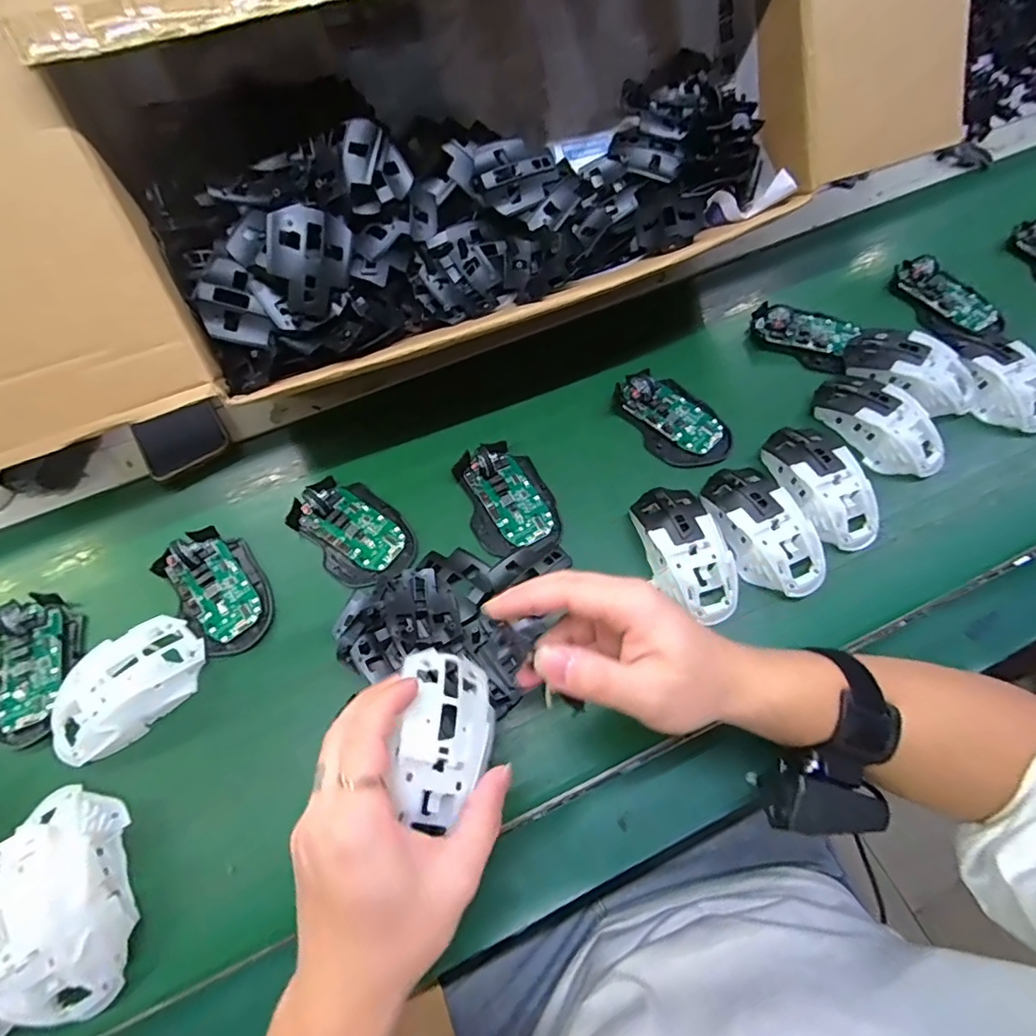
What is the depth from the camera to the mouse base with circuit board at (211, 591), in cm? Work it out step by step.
Edges: (184, 536), (257, 644)
True size across the view: about 10.5 cm
Size in pixels = sqrt((257 - 184)^2 + (644 - 536)^2) = 130 px
Focal length: about 530 px
Depth = focal length * true size / size in pixels = 530 * 10.5 / 130 = 42.8 cm
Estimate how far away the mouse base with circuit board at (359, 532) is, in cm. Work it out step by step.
Edges: (315, 483), (395, 574)
True size across the view: about 10.2 cm
Size in pixels = sqrt((395 - 315)^2 + (574 - 483)^2) = 121 px
Depth = focal length * true size / size in pixels = 530 * 10.2 / 121 = 44.7 cm
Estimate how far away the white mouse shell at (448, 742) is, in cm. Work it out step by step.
Edges: (454, 653), (433, 836)
True size across the view: about 10.8 cm
Size in pixels = sqrt((454 - 433)^2 + (836 - 653)^2) = 184 px
Depth = focal length * true size / size in pixels = 530 * 10.8 / 184 = 31.1 cm
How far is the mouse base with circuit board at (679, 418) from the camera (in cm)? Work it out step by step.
Edges: (616, 384), (723, 459)
True size across the view: about 12.1 cm
Size in pixels = sqrt((723 - 616)^2 + (459 - 384)^2) = 131 px
Depth = focal length * true size / size in pixels = 530 * 12.1 / 131 = 49.0 cm
